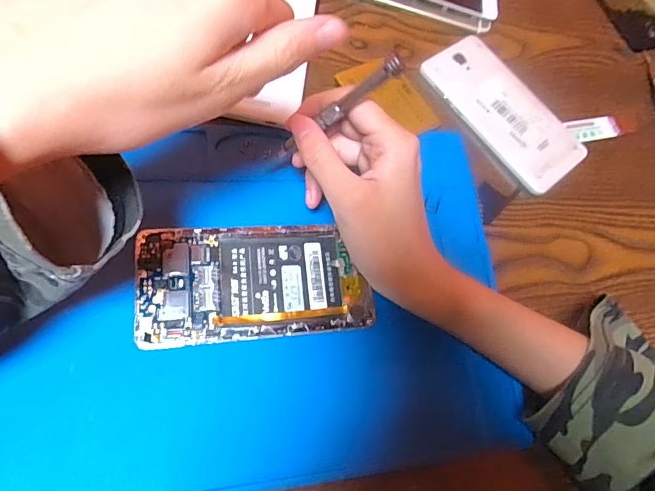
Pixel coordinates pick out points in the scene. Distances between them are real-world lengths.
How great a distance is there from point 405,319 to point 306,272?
0.072 metres

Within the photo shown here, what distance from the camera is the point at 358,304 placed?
0.910 ft

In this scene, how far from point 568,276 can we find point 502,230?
60mm

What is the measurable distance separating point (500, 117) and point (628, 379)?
8.35 inches

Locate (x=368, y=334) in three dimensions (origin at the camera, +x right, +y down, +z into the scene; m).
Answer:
(0.026, 0.056, 0.277)

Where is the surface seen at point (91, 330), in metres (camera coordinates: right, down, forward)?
(-0.131, 0.047, 0.243)

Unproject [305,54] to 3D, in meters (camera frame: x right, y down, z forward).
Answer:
(-0.009, -0.075, 0.172)

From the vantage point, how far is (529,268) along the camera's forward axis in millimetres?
324

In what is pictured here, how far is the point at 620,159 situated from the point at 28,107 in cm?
42.6

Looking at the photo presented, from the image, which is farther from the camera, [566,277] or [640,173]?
[640,173]

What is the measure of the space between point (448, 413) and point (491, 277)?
98 mm

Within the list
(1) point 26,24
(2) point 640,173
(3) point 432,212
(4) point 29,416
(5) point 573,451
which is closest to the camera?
(1) point 26,24

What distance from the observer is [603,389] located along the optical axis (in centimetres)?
24.4

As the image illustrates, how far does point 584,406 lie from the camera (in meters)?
0.246

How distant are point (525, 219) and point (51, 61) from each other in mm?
314

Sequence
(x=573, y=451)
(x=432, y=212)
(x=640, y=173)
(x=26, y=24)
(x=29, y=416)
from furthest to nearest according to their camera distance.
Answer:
(x=640, y=173) > (x=432, y=212) > (x=573, y=451) > (x=29, y=416) > (x=26, y=24)

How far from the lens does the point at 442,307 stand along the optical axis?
251mm

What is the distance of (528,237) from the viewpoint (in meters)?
0.331

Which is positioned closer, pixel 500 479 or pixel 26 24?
pixel 26 24

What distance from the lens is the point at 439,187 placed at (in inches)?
12.79

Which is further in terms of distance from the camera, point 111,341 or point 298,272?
point 298,272

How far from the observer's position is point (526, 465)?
0.275 meters

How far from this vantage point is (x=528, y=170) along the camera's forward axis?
1.130 ft
